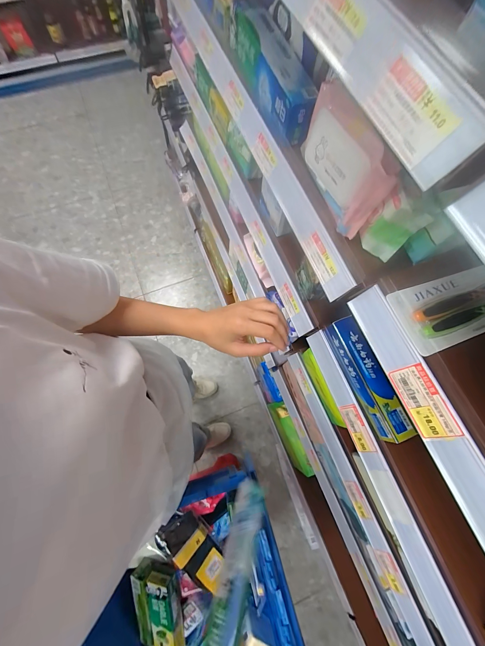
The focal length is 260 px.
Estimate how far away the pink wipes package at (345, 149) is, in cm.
28.4
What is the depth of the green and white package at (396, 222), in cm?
27.6
